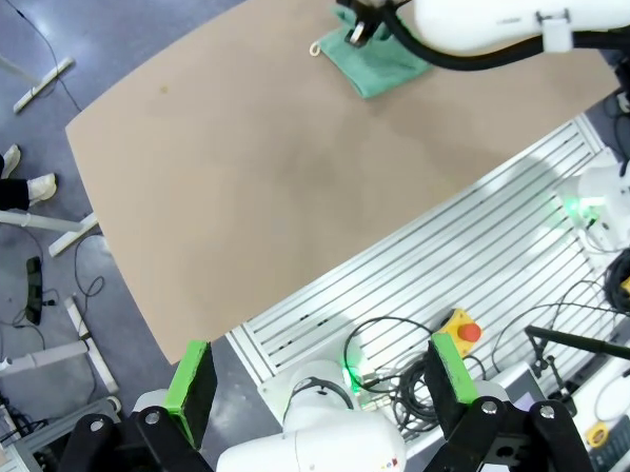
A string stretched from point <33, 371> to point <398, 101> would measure 2199 millimetres.
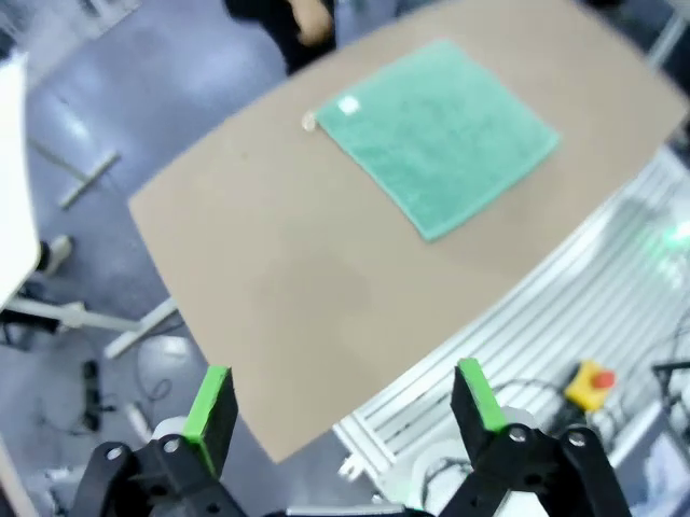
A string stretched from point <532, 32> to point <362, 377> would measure 839 millimetres.
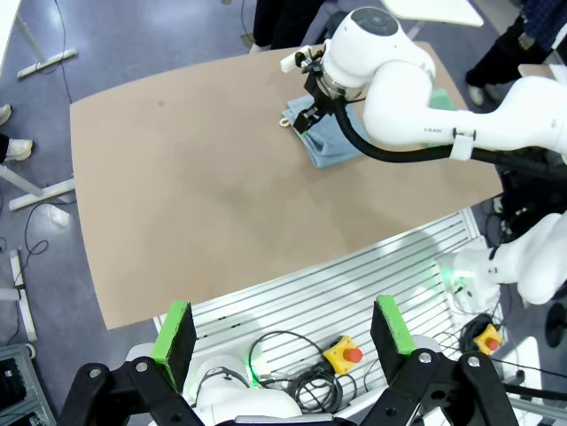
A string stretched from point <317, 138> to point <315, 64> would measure 227 millimetres.
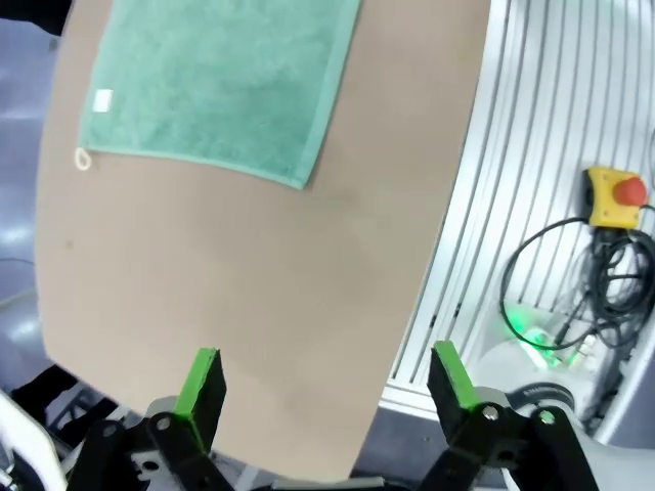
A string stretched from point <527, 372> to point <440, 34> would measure 427 millimetres.
